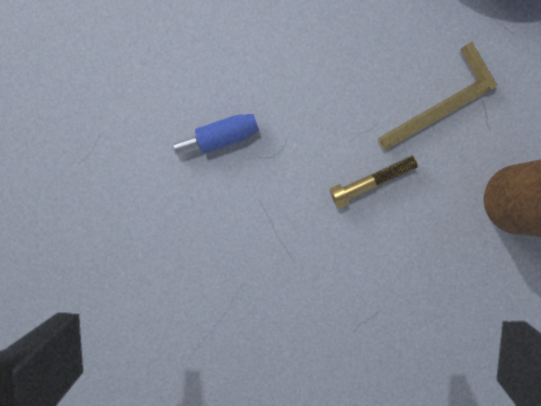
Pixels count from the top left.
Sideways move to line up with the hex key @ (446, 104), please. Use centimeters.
From here, 6.4 cm right.
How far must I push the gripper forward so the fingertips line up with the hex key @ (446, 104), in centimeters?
Roughly 9.9 cm ahead of the tips.
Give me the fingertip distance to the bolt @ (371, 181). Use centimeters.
That's about 9.9 cm.
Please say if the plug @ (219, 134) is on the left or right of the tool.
Confirmed: left.
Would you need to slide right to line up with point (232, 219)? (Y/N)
N
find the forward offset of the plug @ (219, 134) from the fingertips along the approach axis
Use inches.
3.6 in or so.
